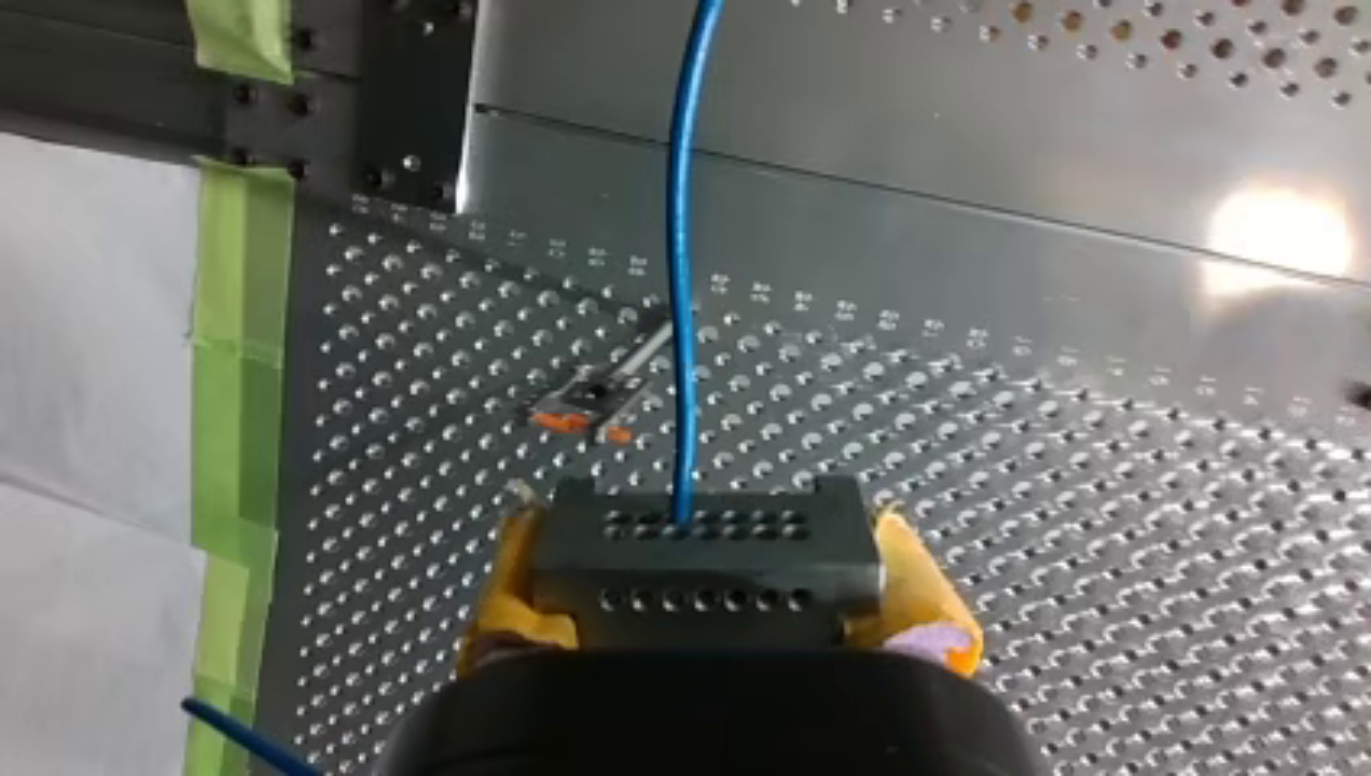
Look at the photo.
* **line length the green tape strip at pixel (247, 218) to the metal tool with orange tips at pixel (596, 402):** 10.2 in
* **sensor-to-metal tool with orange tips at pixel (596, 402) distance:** 13.2 in
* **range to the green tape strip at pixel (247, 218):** 19.2 in
